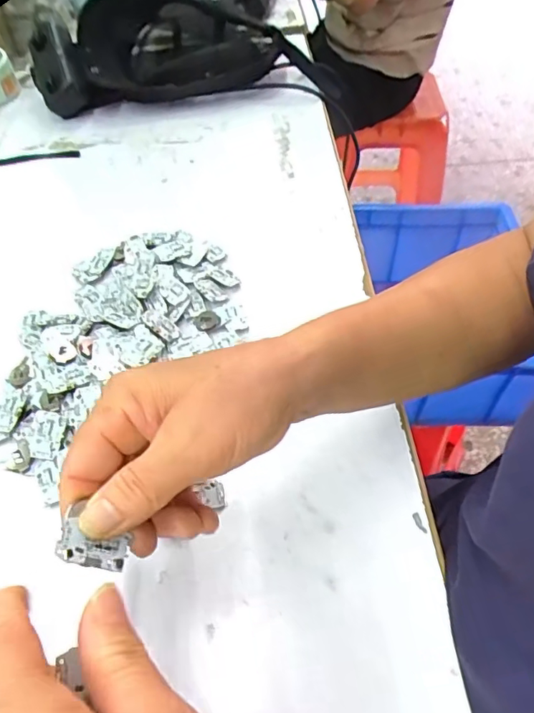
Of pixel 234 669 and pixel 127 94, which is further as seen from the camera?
pixel 127 94

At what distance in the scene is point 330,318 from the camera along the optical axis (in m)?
0.273

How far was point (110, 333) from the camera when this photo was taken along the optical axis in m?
0.396

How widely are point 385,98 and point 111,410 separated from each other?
1163mm

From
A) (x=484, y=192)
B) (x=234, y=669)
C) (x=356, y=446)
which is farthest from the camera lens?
(x=484, y=192)

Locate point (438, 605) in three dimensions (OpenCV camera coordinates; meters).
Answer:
(0.090, 0.131, 0.276)

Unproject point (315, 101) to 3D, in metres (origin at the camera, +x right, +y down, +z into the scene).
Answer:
(0.059, -0.305, 0.646)

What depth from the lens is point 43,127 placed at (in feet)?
2.037

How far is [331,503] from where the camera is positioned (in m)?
0.317

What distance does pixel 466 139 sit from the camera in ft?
6.840

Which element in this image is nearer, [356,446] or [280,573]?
[280,573]

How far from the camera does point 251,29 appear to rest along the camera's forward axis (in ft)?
2.139

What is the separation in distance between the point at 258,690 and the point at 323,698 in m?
0.032

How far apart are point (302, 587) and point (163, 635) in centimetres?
7.7

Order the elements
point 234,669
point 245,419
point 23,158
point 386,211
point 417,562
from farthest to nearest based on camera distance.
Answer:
point 386,211 > point 23,158 > point 417,562 > point 234,669 > point 245,419

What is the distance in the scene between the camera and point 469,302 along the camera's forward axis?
0.297m

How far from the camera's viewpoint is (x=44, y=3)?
73.8 cm

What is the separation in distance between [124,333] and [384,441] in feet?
0.667

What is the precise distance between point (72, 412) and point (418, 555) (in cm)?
23.2

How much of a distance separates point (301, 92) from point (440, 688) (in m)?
0.607

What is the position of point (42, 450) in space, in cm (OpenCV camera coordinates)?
(-14.3, 6.0, 34.0)

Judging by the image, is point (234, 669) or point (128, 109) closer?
point (234, 669)

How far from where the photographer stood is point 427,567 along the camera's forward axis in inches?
11.41
